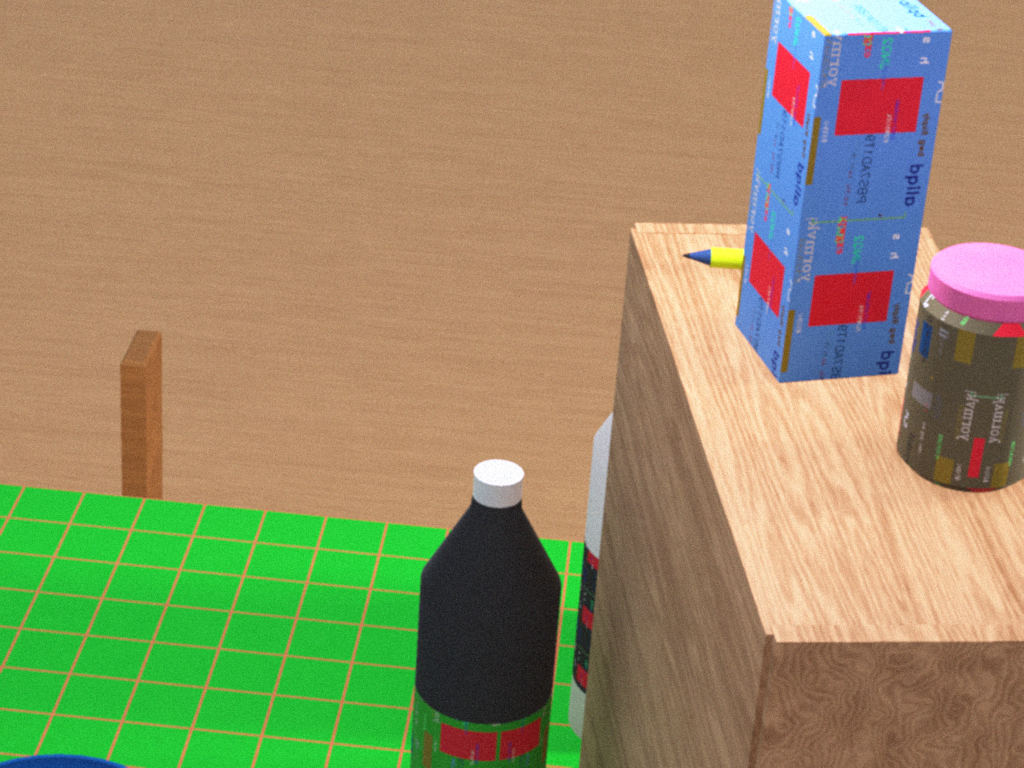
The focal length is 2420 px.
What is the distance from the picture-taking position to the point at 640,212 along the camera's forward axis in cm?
461.5

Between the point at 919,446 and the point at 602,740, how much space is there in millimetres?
432

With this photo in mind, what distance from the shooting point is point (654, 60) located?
5.333m

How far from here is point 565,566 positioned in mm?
1958

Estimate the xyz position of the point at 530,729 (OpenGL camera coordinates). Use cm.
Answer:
(1.2, -21.7, -152.3)

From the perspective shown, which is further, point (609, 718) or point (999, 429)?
point (609, 718)

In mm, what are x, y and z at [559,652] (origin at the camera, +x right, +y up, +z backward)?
(36, -205, -1851)

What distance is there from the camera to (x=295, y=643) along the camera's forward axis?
6.035 ft

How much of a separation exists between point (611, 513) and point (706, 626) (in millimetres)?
313

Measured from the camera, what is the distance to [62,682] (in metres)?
1.777

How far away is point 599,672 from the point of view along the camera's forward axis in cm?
159.7

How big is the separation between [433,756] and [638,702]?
0.520ft

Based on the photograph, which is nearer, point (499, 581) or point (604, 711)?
point (499, 581)

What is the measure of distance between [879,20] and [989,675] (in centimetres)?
34.8

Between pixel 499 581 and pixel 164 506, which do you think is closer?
pixel 499 581

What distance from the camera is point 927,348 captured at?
120.9cm

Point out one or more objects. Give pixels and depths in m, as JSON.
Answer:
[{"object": "jar", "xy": [967, 372], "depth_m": 1.196}, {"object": "box", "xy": [840, 185], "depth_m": 1.272}]

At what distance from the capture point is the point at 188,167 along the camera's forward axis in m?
4.665
